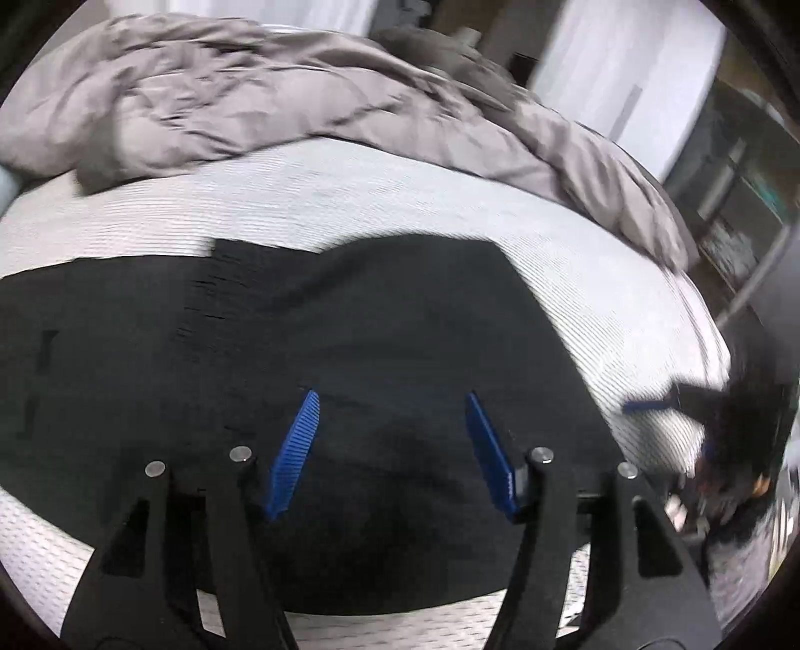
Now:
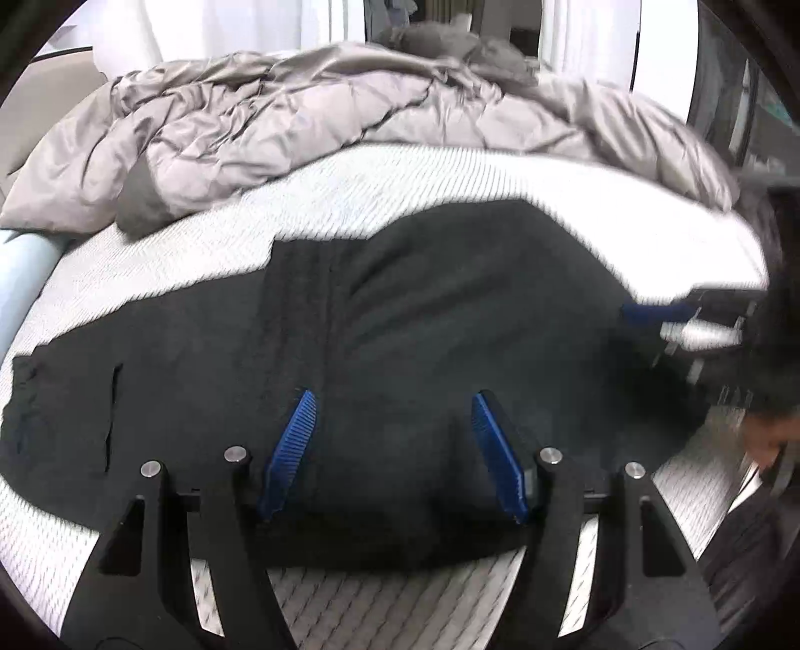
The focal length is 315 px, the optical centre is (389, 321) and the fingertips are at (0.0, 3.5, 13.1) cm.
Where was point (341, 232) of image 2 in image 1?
[286, 234]
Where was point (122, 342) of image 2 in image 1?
[51, 303]
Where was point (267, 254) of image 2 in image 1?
[209, 245]
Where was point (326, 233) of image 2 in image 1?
[273, 237]
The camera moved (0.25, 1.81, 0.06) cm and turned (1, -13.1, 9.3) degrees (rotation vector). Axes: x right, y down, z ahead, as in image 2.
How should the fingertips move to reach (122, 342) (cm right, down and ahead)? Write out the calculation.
Same point in image 1: (51, 303)
Lens distortion: too large to triangulate
Depth ≈ 21.3 cm
Right of the camera ≈ -25.0 cm
Down from the camera ≈ 1.9 cm
Offset = (right, down, depth) − fingertips = (-25.0, 1.9, 21.3) − (0.0, 3.5, 13.1) = (-25.0, -1.6, 8.2) cm
Is that point where the fingertips would close? no
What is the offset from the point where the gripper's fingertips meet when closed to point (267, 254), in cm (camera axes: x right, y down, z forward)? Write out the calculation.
Same point in image 1: (209, 245)
Lens distortion: too large to triangulate
Depth ≈ 31.8 cm
Right of the camera ≈ -13.3 cm
Down from the camera ≈ -7.3 cm
Offset = (right, down, depth) − fingertips = (-13.3, -7.3, 31.8) − (0.0, 3.5, 13.1) = (-13.3, -10.8, 18.7) cm
Is that point where the fingertips would close? no
